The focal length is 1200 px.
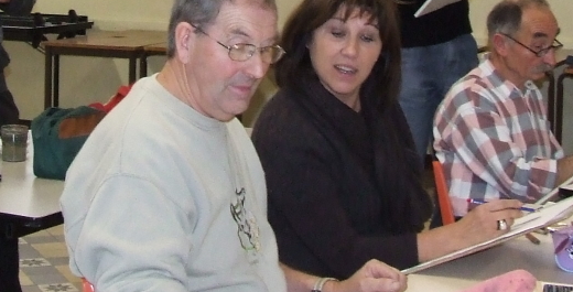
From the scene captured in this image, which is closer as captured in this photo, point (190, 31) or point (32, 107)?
point (190, 31)

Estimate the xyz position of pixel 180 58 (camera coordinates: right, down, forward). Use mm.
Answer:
(-165, -135, 1855)

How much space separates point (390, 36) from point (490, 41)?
2.53 feet

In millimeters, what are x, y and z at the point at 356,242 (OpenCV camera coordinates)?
(134, 186, 2332)

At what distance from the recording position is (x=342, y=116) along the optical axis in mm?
2468

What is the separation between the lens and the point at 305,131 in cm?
237

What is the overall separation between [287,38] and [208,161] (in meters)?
0.70

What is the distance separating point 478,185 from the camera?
3.10 metres

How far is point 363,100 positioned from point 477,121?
21.9 inches

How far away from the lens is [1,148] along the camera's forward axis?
345cm

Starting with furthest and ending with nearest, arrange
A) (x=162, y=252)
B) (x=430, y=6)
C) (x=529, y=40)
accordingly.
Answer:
(x=430, y=6) > (x=529, y=40) > (x=162, y=252)

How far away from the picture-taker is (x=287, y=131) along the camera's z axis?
2359 mm

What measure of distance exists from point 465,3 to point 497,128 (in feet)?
4.84

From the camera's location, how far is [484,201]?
10.1ft

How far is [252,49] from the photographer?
1837mm

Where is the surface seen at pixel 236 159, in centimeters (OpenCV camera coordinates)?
(-8, 2, 199)

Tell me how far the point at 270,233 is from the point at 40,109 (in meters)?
5.82

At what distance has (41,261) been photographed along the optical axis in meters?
5.01

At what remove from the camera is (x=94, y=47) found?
6.68m

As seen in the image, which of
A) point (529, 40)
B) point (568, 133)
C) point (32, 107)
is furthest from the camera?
point (32, 107)

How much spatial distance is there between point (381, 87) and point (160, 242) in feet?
3.44

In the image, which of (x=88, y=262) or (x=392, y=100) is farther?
(x=392, y=100)

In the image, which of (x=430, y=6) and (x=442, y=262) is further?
(x=430, y=6)
